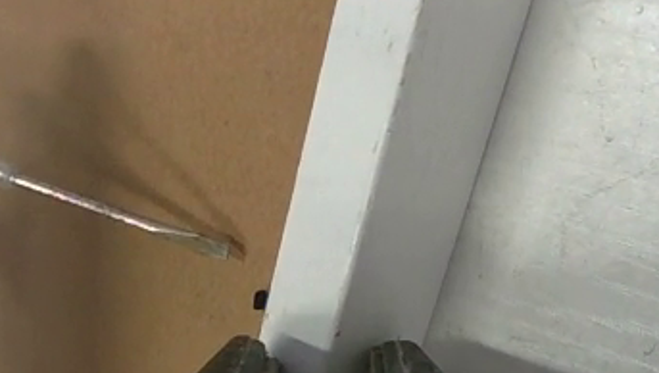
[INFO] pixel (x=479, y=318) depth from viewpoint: 14.7 cm.
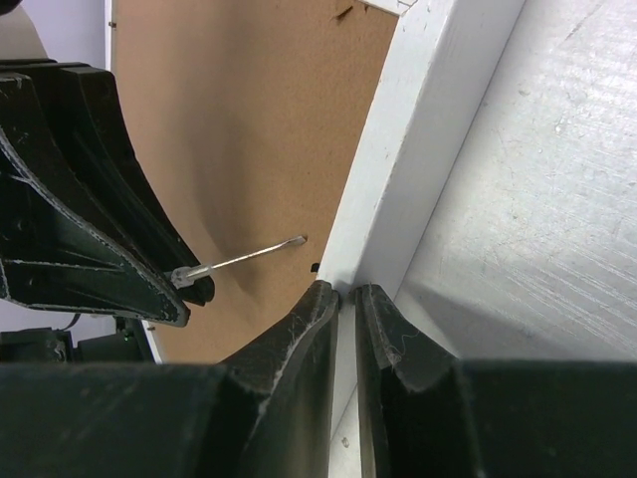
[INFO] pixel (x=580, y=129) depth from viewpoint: 10.0 cm.
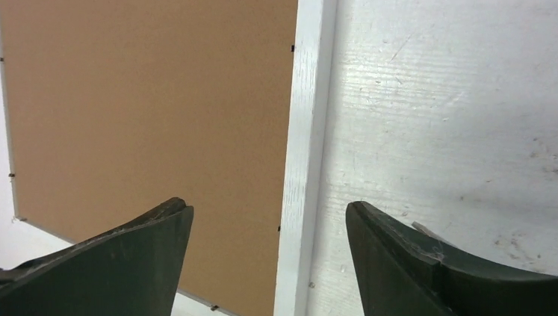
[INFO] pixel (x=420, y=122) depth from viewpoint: 21.0 cm.
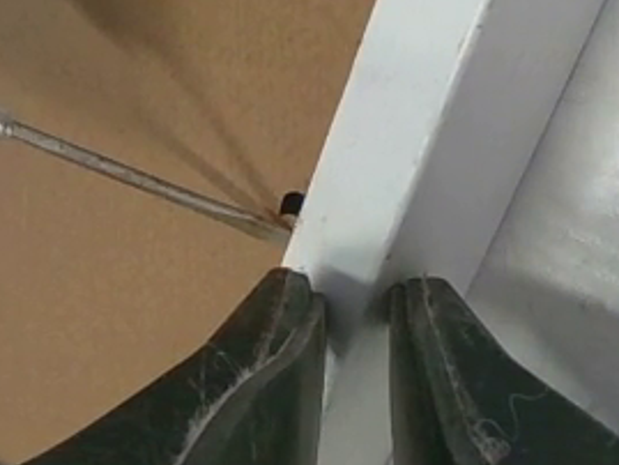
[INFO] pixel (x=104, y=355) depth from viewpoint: 22.5 cm.
